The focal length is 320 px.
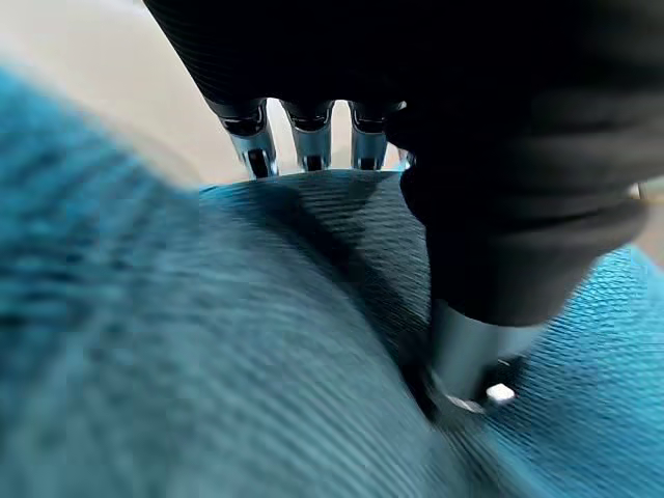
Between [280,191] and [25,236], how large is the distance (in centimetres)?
6.6

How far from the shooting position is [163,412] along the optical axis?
0.143 feet

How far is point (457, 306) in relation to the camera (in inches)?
2.61

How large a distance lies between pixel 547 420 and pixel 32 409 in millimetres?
109

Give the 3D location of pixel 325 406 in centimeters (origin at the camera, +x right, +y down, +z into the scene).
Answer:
(-0.3, 2.7, 6.4)

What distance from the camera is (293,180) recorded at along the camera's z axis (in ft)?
0.356

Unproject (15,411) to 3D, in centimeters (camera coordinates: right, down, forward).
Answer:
(-3.4, 1.5, 3.4)

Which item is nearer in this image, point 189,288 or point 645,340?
point 189,288

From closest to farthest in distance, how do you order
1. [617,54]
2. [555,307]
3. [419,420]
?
[617,54] < [555,307] < [419,420]

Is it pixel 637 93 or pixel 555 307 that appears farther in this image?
pixel 555 307

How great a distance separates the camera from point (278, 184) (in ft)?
0.342

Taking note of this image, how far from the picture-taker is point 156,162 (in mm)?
174

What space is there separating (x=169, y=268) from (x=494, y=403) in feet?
0.264

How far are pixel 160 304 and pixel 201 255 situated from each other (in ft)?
0.047

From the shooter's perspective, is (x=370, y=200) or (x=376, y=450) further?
(x=370, y=200)

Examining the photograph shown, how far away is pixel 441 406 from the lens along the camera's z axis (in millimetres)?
86

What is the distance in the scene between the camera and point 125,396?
4.2cm

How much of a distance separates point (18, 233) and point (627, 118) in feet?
0.265

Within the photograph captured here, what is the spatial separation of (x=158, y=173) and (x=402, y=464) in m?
0.084

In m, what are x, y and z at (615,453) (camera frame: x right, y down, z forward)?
(0.073, 0.049, 0.085)

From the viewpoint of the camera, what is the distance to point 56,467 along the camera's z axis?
34 millimetres

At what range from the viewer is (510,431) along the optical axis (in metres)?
0.088

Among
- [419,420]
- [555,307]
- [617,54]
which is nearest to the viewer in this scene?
[617,54]
